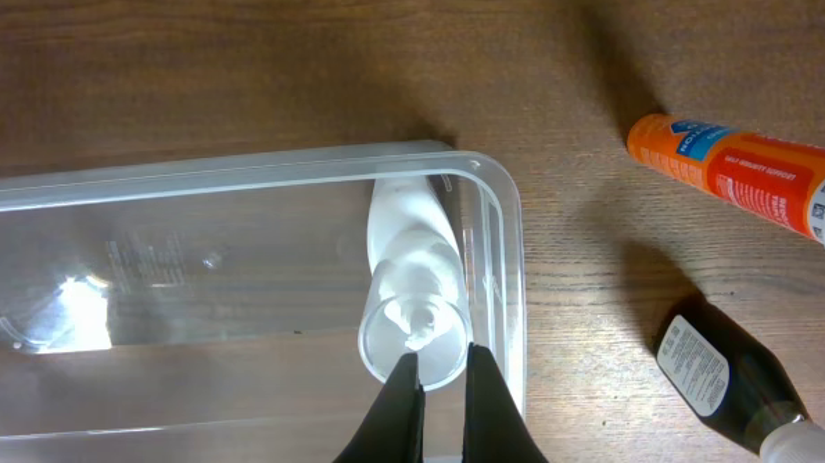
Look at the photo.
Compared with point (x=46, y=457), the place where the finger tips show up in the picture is higher.
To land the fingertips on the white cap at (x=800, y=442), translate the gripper 158 mm right, 96 mm down and 61 mm forward.
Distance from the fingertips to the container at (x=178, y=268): 225 mm.
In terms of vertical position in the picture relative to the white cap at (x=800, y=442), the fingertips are further up.
